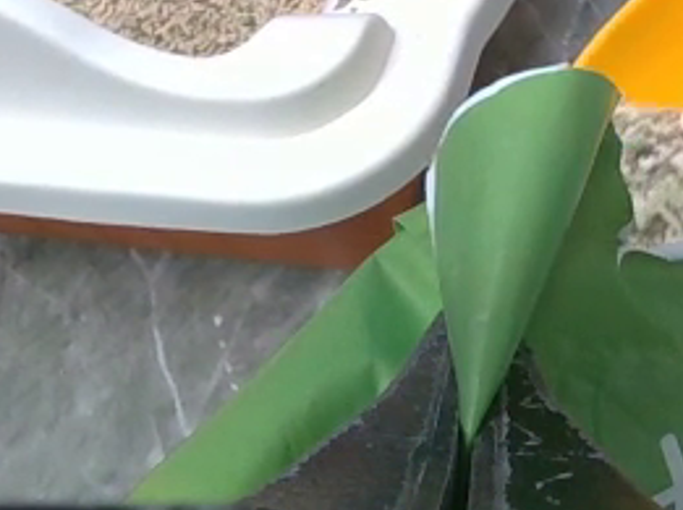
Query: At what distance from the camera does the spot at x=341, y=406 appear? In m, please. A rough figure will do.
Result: 0.15
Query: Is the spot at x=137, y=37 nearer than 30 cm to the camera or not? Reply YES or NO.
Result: NO
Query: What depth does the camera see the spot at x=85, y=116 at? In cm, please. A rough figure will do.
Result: 30
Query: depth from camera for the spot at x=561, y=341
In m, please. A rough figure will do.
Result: 0.15
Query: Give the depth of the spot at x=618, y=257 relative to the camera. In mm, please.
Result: 152
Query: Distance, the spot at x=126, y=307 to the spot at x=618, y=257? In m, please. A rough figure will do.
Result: 0.29
